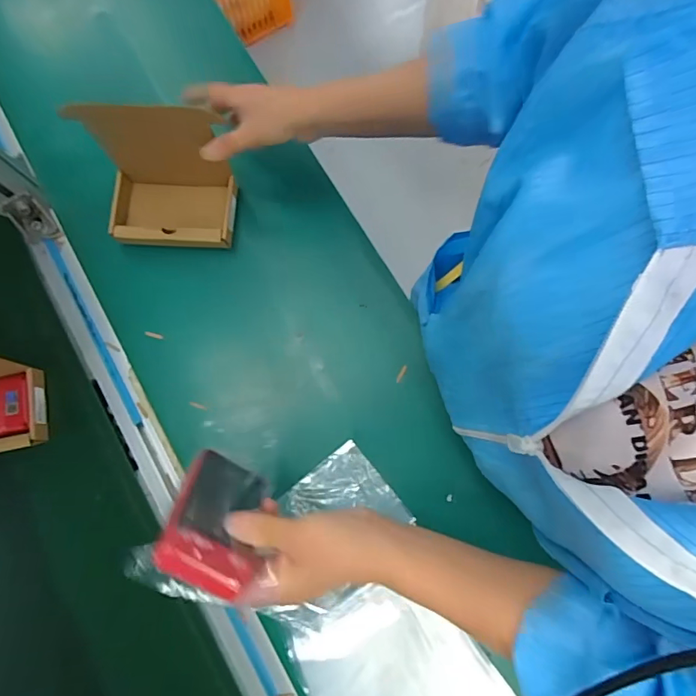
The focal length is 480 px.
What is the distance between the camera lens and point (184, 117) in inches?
17.81

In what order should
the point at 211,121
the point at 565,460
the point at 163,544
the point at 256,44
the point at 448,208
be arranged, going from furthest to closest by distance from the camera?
the point at 256,44, the point at 448,208, the point at 211,121, the point at 163,544, the point at 565,460

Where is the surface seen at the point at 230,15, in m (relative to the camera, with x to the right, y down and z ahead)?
(-0.379, -1.071, 1.550)

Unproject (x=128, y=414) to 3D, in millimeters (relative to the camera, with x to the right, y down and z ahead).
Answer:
(-239, 73, 525)

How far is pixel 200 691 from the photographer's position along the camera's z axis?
1.602 ft

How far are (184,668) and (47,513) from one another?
22.3 centimetres

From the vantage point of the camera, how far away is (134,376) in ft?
1.75

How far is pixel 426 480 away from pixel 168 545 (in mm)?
271

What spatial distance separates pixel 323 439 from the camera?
50.5cm

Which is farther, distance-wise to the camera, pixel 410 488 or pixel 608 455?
pixel 410 488

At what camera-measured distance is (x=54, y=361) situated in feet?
1.83

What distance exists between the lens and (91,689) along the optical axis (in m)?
0.51

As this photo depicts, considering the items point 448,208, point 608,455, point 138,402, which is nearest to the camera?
point 608,455

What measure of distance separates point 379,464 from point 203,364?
219mm

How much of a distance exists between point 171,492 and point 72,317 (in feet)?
0.77

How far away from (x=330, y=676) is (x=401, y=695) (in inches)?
2.67

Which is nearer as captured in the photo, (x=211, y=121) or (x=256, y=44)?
(x=211, y=121)

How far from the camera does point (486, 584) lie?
315 mm

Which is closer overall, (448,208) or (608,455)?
(608,455)

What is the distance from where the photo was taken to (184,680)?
0.50 metres

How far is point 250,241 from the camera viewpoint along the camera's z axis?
56.2cm

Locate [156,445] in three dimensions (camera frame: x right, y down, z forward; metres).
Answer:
(-0.205, 0.104, 0.516)

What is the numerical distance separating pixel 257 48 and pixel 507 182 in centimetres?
180.5
